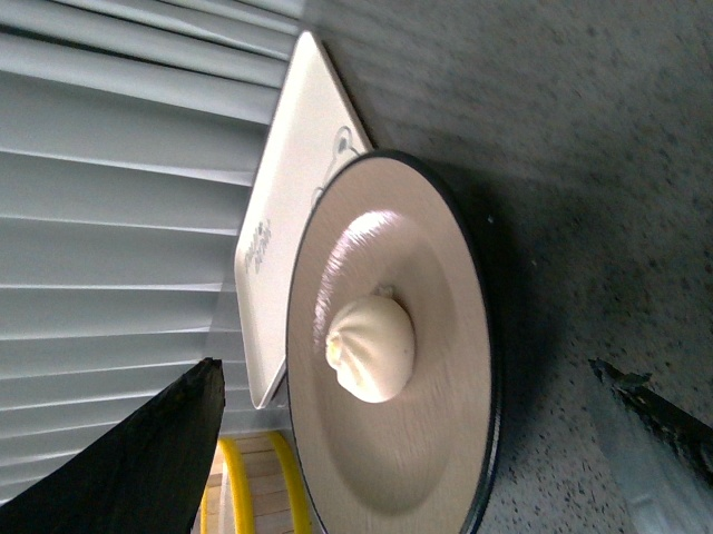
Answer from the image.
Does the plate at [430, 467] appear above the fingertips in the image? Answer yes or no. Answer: No
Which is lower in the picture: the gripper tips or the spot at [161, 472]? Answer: The spot at [161, 472]
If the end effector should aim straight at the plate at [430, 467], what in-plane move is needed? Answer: Right 2.7 cm / down 11.9 cm
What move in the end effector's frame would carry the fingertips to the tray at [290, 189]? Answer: Left 8.5 cm / down 10.1 cm / forward 40.7 cm
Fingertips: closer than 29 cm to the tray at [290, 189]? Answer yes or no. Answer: No
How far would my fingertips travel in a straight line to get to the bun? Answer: 12.6 cm
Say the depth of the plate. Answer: 21.3 cm
